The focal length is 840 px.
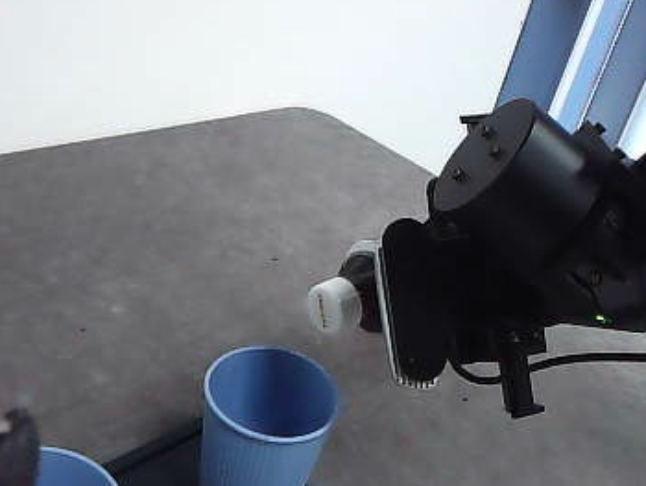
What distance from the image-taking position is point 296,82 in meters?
1.227

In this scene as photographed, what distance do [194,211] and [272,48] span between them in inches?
13.26

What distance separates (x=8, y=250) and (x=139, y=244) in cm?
12.0

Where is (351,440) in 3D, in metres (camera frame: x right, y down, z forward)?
(0.023, 0.156, 0.664)

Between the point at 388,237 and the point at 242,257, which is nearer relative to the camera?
the point at 388,237

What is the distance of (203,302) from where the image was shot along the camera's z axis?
0.776 m

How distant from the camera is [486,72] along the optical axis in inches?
65.78

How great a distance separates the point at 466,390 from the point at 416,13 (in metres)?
0.796

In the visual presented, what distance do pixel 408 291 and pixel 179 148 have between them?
2.239ft

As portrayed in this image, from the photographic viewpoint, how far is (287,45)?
1168 mm

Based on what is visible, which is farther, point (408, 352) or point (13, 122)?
point (13, 122)

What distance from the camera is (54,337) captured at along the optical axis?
68.1cm

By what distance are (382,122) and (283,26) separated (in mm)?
368

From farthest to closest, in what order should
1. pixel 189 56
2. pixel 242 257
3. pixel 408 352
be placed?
pixel 189 56 → pixel 242 257 → pixel 408 352

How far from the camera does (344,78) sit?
1310 mm

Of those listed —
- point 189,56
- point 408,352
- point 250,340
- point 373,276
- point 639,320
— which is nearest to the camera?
point 639,320

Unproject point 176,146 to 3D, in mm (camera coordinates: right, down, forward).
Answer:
(-181, -119, 1041)

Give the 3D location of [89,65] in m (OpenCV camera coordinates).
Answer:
(-0.259, -0.197, 0.938)

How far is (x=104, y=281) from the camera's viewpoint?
76.1cm

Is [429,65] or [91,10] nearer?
[91,10]

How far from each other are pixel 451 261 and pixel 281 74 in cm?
83.0

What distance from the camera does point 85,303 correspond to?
729 mm

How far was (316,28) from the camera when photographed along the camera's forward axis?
1.198 meters
